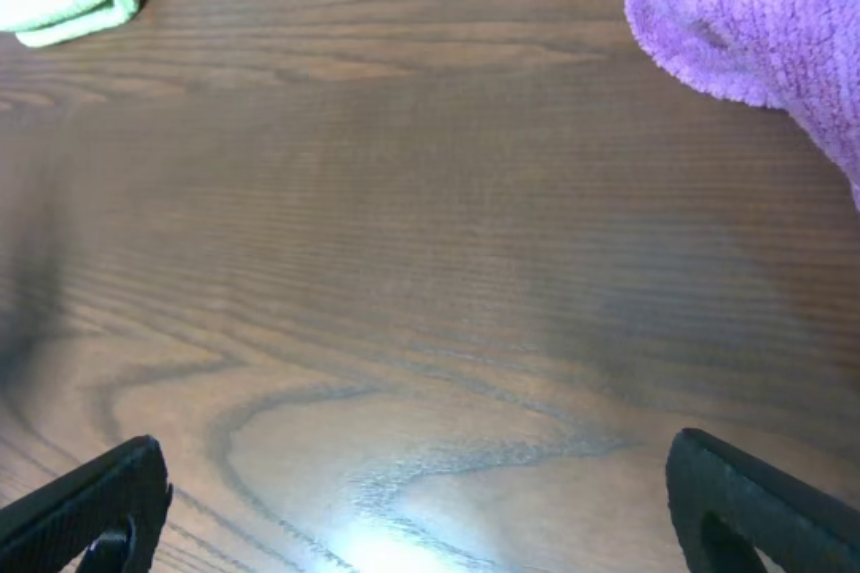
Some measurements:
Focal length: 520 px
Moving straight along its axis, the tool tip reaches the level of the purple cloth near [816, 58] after 0.10 m.
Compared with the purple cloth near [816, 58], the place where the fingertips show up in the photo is lower.
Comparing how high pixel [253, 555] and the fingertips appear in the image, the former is lower.
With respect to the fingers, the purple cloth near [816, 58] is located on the right.
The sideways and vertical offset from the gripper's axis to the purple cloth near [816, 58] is 0.12 m right and 0.07 m up.
